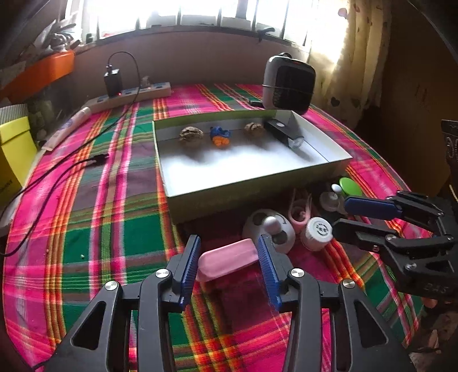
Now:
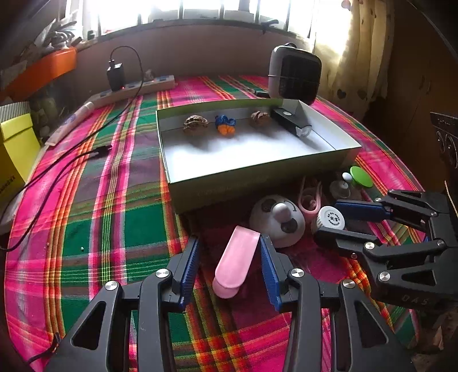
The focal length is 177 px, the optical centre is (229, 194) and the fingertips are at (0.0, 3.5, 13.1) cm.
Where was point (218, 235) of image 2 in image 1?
[213, 245]
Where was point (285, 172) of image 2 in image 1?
[277, 184]
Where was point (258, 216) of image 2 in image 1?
[250, 229]
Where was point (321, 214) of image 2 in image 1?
[310, 225]
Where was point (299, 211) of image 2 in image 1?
[288, 223]
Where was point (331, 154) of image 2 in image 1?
[321, 166]
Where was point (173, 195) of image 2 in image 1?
[170, 206]
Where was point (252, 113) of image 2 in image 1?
[246, 124]
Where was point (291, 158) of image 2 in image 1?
[283, 172]
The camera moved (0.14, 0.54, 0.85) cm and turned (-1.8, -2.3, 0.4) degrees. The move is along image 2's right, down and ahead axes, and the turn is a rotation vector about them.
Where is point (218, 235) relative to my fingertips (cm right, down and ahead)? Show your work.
Same point in image 1: (213, 245)
Lens distortion: small
Corrected for the turn = (213, 245) rotated by (1.8, 2.3, -0.4) degrees = (221, 239)
Parallax in y = 239 - 235 = 4 px, too small to triangulate
Estimated depth ≈ 13.4 cm
Right of the camera = (x - centre x) * depth / focal length = (218 - 229) * 13.4 / 177 = -0.8 cm
Down from the camera = (y - centre y) * depth / focal length = (235 - 194) * 13.4 / 177 = 3.1 cm
Offset = (right, down, depth) - fingertips = (-0.8, 3.1, 13.4) - (0.0, 3.5, 13.1) = (-0.8, -0.4, 0.3) cm
Would closing now pinch that exact spot? yes
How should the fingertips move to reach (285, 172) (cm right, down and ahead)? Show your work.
Same point in image 1: (277, 184)
Lens distortion: small
Corrected for the turn = (277, 184) rotated by (1.8, 2.3, -0.4) degrees = (285, 178)
Parallax in y = 178 - 172 = 6 px, too small to triangulate
Estimated depth ≈ 15.2 cm
Right of the camera ≈ 5.0 cm
Down from the camera ≈ -2.0 cm
Offset = (right, down, depth) - fingertips = (5.0, -2.0, 15.2) - (0.0, 3.5, 13.1) = (5.0, -5.5, 2.1) cm
Would closing now pinch that exact spot? no
